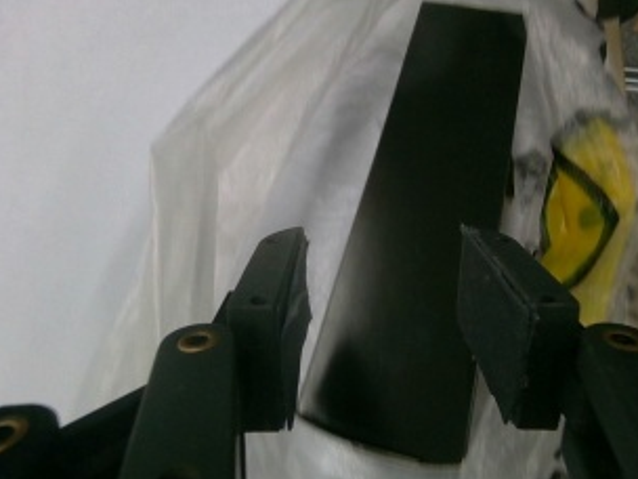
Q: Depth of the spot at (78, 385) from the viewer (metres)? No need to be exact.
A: 0.20 metres.
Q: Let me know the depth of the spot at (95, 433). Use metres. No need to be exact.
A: 0.07 metres.
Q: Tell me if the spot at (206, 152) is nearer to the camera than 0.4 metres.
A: Yep.
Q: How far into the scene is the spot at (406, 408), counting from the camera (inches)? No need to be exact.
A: 5 inches.
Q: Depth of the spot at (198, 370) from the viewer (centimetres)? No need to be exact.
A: 7 centimetres.
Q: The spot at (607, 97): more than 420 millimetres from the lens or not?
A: Nope.
